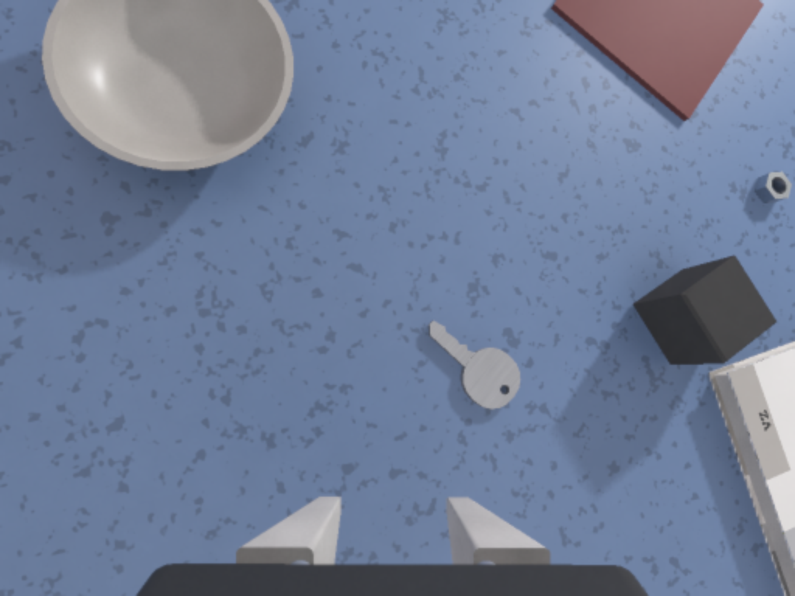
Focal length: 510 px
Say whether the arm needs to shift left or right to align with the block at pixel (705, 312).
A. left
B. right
B
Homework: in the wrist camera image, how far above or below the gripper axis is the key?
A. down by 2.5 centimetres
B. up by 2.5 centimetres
B
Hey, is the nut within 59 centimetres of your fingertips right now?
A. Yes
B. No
A
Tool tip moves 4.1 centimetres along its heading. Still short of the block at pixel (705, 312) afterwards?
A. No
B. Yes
B
